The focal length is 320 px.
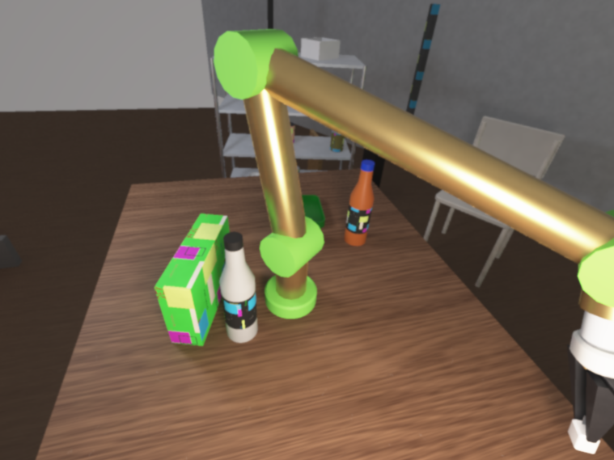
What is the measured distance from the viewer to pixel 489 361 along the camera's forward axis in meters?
0.617

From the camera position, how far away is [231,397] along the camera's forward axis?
537 millimetres

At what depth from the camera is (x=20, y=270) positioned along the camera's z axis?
1.869m

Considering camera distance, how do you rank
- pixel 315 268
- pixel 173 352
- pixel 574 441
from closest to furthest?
pixel 574 441
pixel 173 352
pixel 315 268

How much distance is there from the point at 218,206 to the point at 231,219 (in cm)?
8.7

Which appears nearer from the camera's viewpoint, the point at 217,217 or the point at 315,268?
the point at 217,217

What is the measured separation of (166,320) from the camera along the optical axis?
1.879ft

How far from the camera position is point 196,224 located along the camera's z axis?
0.667 m

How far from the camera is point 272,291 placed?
0.684m

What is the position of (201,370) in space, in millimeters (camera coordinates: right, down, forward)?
(-186, 248, 571)

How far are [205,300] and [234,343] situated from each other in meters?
0.100

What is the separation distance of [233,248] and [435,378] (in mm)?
427

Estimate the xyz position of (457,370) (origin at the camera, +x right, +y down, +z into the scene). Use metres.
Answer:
(0.276, 0.259, 0.598)

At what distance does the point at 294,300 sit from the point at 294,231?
0.169m

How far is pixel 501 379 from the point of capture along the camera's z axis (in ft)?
1.931

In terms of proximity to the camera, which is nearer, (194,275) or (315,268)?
(194,275)

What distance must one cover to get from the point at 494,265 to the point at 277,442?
2081 mm

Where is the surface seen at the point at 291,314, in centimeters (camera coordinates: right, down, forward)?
(-3.2, 17.1, 65.9)

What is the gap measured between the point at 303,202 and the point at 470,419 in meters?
0.705

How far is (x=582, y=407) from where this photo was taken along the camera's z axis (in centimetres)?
45.0

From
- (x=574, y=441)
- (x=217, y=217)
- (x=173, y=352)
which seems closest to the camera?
(x=574, y=441)

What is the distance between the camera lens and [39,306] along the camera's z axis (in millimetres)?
1671

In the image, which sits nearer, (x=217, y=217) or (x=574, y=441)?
(x=574, y=441)
